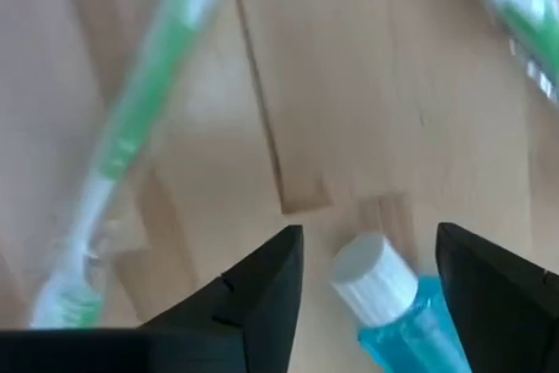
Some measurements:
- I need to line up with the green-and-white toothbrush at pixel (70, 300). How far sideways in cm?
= left 9.4
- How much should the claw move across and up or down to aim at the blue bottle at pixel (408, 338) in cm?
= right 1.3, then down 4.4
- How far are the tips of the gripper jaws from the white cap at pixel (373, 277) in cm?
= 2.2
